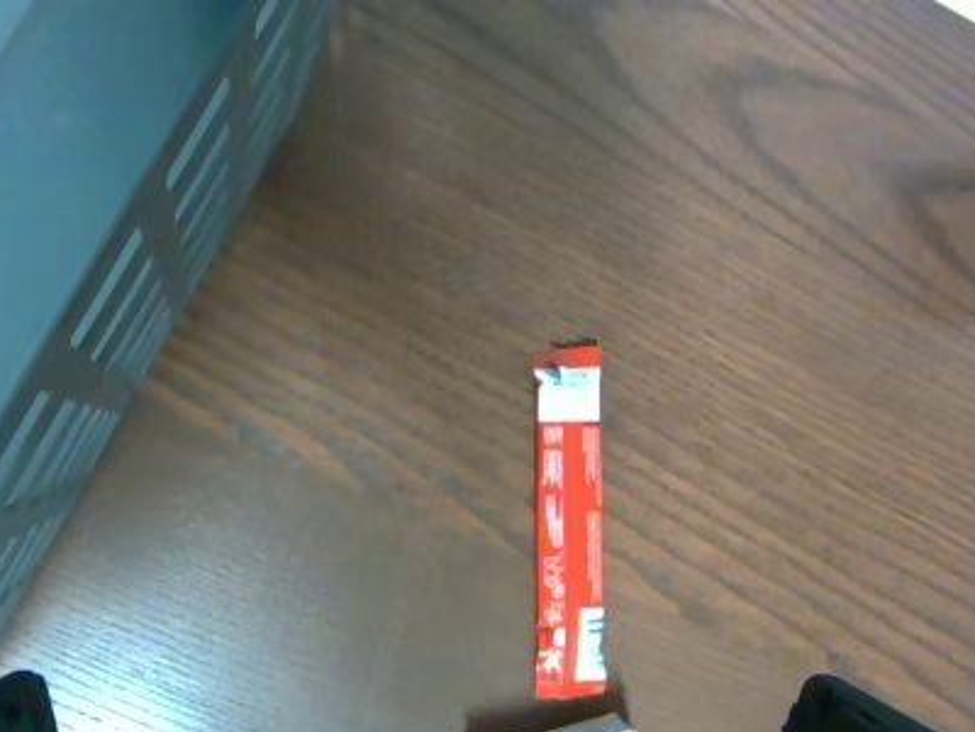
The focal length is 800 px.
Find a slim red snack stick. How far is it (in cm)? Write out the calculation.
Pixel: (571, 667)
Endpoints: (567, 347), (571, 696)
Size in the image = sqrt((571 - 567)^2 + (696 - 347)^2) = 349 px
True size: about 15.7 cm
Depth = focal length * true size / size in the image = 800 * 15.7 / 349 = 36.0 cm
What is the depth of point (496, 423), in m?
0.359
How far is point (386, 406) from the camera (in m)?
0.351
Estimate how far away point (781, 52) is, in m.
0.396
